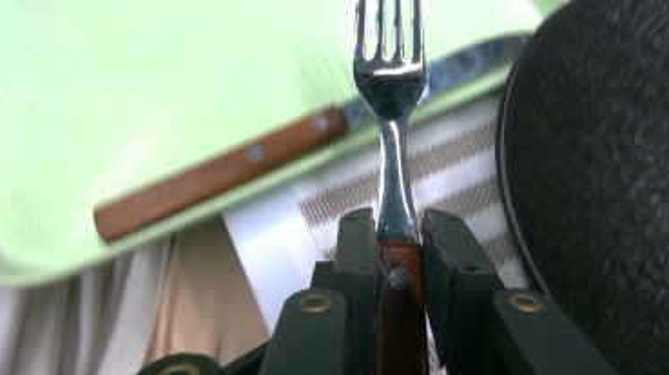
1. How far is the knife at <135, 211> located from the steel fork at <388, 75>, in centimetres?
10 centimetres
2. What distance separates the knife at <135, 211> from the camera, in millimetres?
140 millimetres
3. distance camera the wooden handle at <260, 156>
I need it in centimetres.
15 centimetres
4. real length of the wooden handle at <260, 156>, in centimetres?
10 centimetres
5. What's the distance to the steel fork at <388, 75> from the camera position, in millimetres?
112 millimetres
